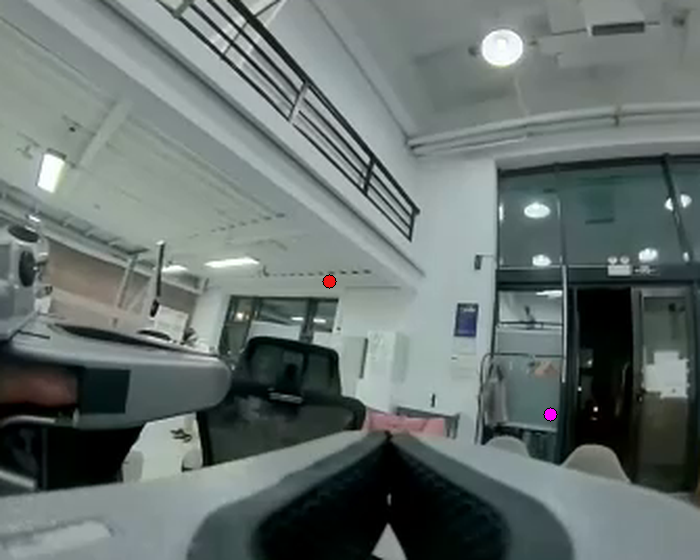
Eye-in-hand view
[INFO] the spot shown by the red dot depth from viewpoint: 5.43 metres
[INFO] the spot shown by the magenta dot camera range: 3.25 metres
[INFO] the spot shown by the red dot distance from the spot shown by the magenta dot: 3.92 metres
